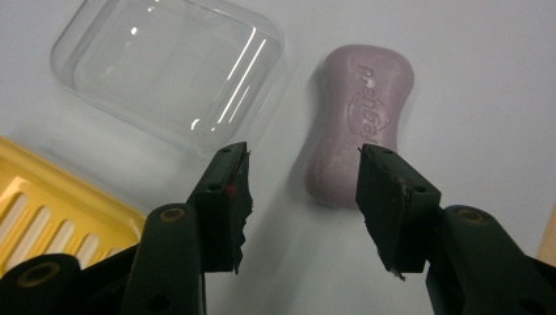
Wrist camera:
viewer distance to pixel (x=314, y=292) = 16 cm
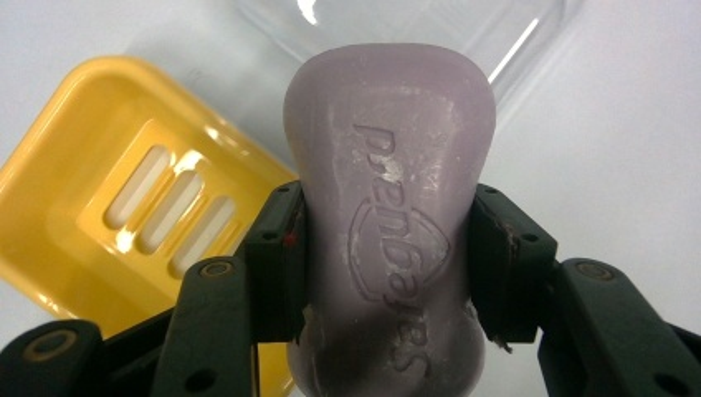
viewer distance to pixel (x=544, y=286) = 7 cm
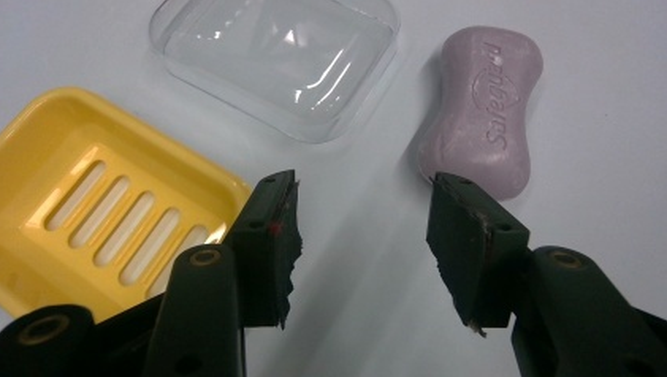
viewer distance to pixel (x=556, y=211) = 17 cm
